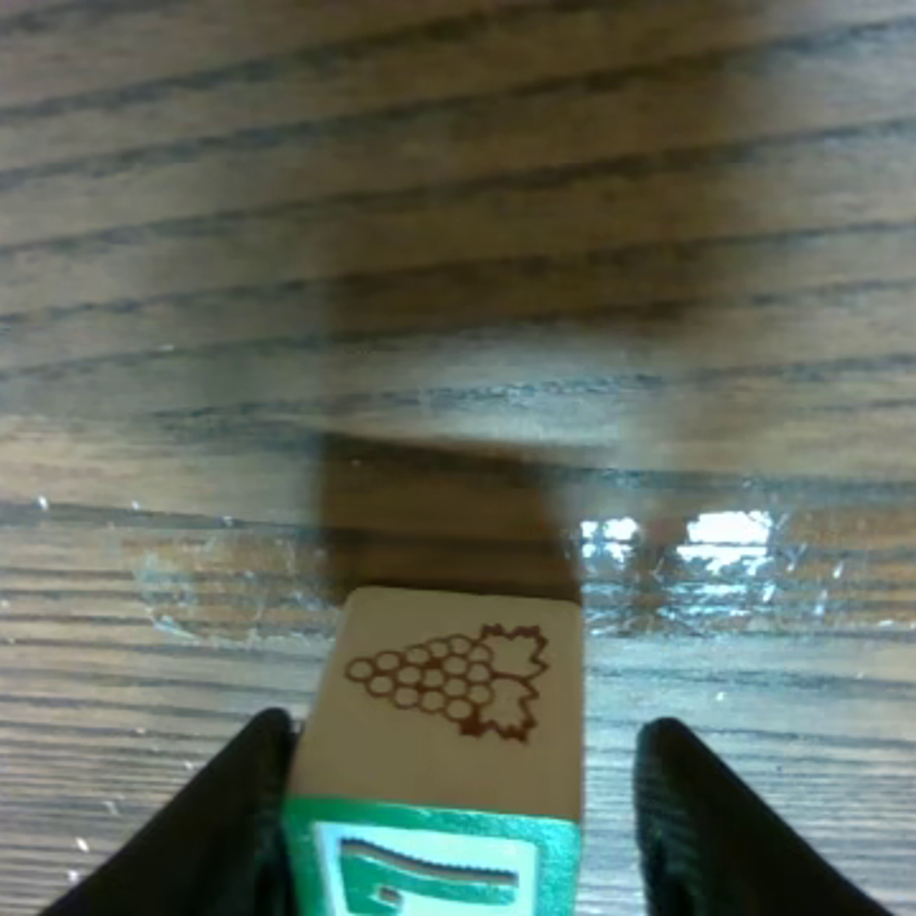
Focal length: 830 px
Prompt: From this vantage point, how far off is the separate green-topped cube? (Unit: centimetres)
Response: Depth: 7.8 cm.

